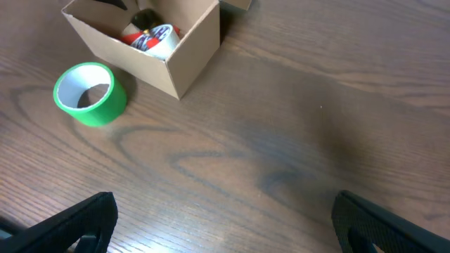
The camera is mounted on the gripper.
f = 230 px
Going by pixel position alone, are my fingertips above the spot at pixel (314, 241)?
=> Yes
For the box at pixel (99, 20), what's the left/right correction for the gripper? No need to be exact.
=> 211 mm to the left
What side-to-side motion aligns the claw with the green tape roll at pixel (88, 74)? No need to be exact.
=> 219 mm to the left
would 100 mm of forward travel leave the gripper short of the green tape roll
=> Yes
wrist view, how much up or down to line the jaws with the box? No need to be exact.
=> 74 mm up
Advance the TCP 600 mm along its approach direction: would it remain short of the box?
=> No
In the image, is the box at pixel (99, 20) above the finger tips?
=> Yes
